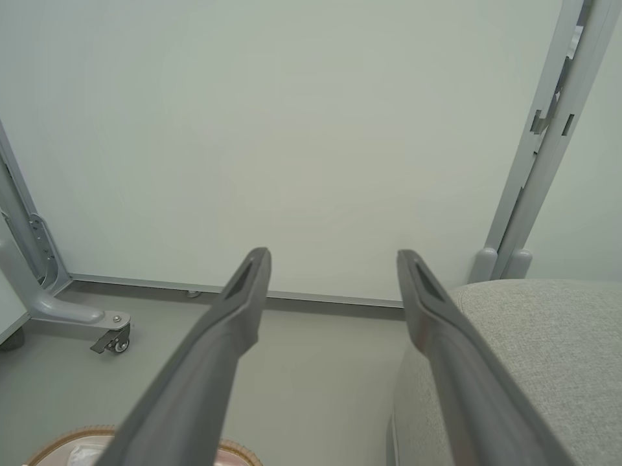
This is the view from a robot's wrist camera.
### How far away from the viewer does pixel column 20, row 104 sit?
0.586 meters

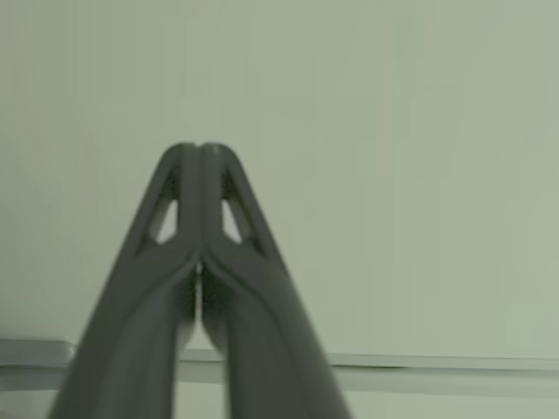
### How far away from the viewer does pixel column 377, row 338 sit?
0.926 meters

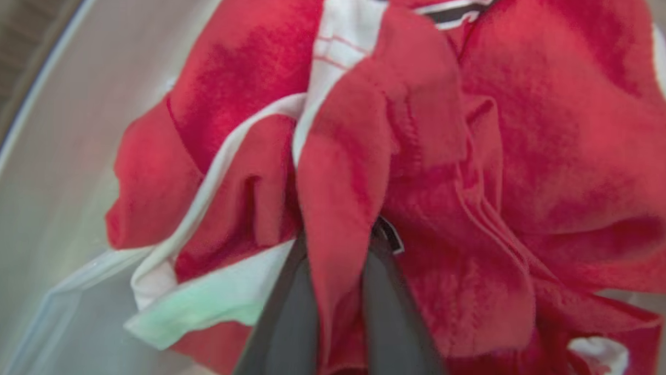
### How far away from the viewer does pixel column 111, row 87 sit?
0.186 meters

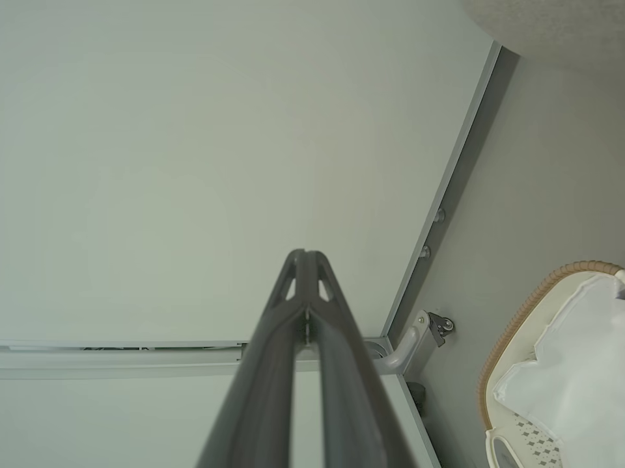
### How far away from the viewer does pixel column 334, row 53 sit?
0.550 meters

